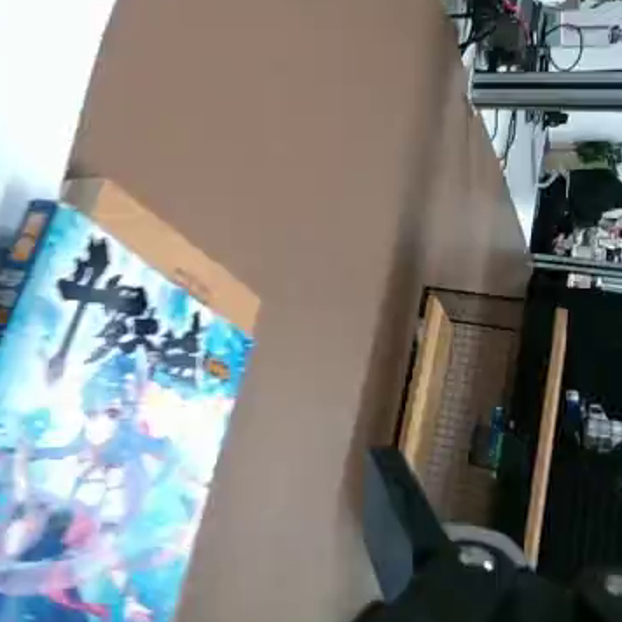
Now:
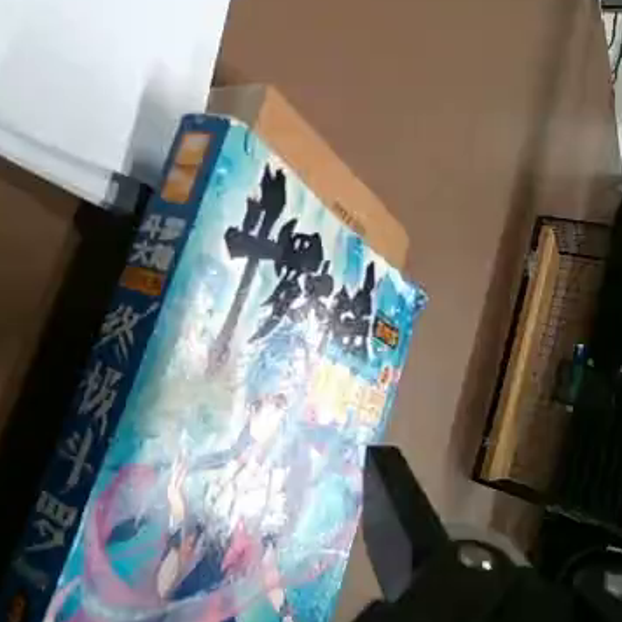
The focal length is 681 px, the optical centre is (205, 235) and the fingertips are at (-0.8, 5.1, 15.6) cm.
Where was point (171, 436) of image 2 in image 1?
[15, 428]
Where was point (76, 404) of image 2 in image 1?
out of view
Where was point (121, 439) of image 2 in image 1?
out of view
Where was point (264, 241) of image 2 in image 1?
[92, 290]
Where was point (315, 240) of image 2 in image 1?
[140, 291]
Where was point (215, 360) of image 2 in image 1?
[52, 375]
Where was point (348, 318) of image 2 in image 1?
[176, 354]
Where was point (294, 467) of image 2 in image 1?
[129, 469]
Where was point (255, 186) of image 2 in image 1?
[82, 249]
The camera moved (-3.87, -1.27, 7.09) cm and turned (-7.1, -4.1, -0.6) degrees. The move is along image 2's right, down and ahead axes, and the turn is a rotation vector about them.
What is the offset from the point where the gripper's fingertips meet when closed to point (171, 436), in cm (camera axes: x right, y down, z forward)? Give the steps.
In image 1: (15, 428)
Lens distortion: small
Corrected for the turn = (15, 428) rotated by (7.1, 4.1, 0.6) degrees = (69, 335)
Disparity in x = 69 - 171 = -102 px
Pixels from centre = 69 - 205 = -136 px
Depth = (focal length * move right - pixels from centre * move ahead) / disparity = (681 * (-3.87) - (-136) * 7.09) / (-102) = (-2635.47 - (-964.24)) / (-102) = -1671.23 / (-102) = 16.4 cm
Right of the camera = (x - centre x) * depth / focal length = (171 - 205) * 16.4 / 681 = -0.8 cm
Down from the camera = (y - centre y) * depth / focal length = (436 - 235) * 16.4 / 681 = 4.8 cm
Offset = (right, down, depth) - fingertips = (-0.8, 4.8, 16.4) - (-0.8, 5.1, 15.6) = (0.0, -0.3, 0.8) cm
Between the fingers? maybe
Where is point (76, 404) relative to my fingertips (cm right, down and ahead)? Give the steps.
In image 1: out of view, so can't triangulate
Estimated depth ~ 15.4 cm
Right of the camera = (x - centre x) * depth / focal length = (76 - 205) * 15.4 / 681 = -2.9 cm
Down from the camera = (y - centre y) * depth / focal length = (404 - 235) * 15.4 / 681 = 3.8 cm
Offset = (right, down, depth) - fingertips = (-2.9, 3.8, 15.4) - (-0.8, 5.1, 15.6) = (-2.1, -1.3, -0.2) cm
Between the fingers? maybe
